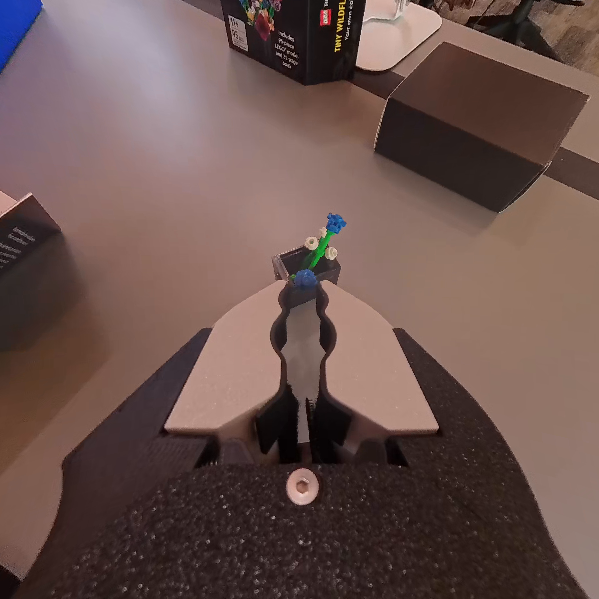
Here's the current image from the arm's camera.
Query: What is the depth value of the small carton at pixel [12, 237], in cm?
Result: 15.0 cm
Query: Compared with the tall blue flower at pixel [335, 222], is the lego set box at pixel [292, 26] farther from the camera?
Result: yes
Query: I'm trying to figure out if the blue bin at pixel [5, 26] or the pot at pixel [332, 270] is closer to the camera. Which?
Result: the pot
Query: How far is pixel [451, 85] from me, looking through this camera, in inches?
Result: 8.1 in
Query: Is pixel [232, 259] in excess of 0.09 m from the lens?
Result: yes
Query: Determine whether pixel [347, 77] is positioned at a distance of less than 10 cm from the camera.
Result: no
